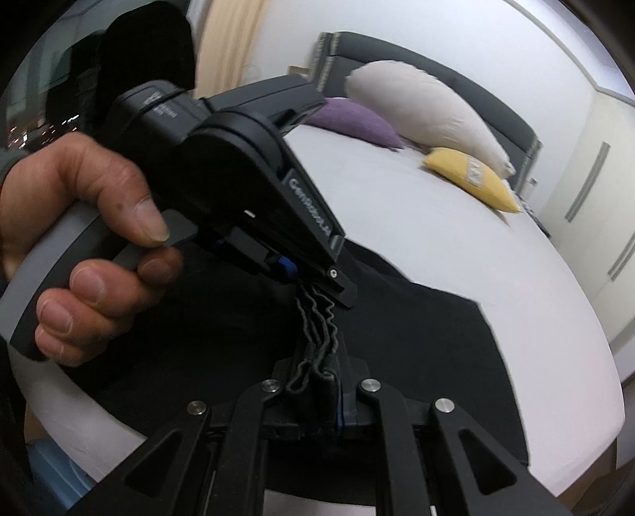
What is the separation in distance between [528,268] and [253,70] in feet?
7.217

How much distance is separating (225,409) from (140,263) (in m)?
0.081

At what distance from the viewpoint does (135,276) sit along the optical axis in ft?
0.321

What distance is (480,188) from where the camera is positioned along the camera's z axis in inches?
28.19

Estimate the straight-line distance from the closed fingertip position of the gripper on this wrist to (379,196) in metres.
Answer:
0.434

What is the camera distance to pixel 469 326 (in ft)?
0.883

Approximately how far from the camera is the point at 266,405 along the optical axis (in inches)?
3.05

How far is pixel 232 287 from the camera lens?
20.8cm

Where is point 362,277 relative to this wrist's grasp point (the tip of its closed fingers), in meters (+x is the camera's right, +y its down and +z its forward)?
(0.048, -0.032, 0.136)

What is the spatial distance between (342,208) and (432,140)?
37.65 inches

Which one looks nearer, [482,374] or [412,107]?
[482,374]

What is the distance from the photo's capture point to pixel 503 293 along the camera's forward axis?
371 millimetres

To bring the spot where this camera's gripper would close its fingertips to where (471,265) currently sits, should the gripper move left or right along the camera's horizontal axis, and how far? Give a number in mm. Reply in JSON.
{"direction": "right", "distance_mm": 291}

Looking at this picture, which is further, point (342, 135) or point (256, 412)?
point (342, 135)

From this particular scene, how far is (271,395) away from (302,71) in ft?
6.848

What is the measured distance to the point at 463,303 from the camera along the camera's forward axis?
0.298m

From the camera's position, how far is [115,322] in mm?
91

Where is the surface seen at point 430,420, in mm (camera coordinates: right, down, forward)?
(39, 51, 68)

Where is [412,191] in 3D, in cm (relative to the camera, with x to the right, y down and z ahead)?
(24.3, -21.0, 57.1)

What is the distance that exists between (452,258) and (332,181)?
28.0cm

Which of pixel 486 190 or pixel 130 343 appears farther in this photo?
pixel 486 190

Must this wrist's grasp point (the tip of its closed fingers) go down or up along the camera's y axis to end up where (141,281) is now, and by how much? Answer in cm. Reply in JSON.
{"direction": "up", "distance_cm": 3.3}

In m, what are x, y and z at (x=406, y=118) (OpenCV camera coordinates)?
(0.445, -0.780, 0.990)

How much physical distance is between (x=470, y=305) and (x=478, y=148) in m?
1.036

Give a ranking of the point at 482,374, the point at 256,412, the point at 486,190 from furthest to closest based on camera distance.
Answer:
the point at 486,190 > the point at 482,374 > the point at 256,412

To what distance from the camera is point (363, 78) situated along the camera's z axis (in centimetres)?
98.7

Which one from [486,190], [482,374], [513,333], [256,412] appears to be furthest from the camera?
[486,190]
